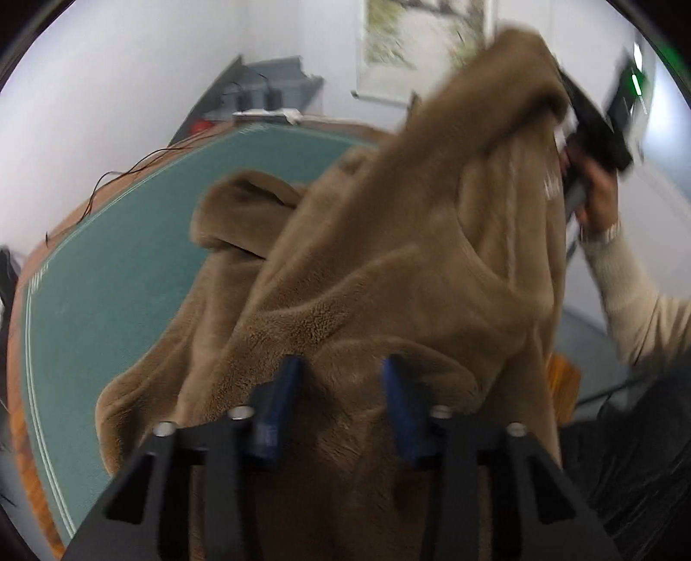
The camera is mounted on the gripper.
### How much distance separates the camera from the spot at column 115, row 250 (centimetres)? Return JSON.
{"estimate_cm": 29.0}

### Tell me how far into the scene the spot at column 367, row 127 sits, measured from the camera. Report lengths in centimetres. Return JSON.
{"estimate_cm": 60.2}

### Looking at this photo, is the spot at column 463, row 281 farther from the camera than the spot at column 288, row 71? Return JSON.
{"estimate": false}

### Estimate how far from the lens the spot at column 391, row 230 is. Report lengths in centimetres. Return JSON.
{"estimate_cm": 11.8}

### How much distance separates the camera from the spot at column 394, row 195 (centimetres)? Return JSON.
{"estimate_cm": 11.8}

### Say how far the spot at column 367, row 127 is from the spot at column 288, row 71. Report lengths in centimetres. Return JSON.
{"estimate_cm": 155.1}

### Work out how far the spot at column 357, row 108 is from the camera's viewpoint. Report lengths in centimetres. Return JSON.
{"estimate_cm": 137.3}

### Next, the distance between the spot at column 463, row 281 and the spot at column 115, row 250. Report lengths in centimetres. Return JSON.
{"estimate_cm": 43.7}

